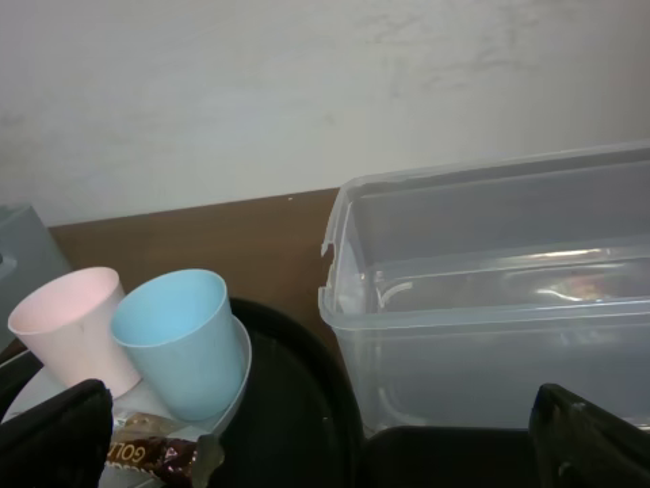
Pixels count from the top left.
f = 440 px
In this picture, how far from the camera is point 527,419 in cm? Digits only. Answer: 25
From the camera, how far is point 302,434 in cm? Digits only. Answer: 28
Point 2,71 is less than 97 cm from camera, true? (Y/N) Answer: Y
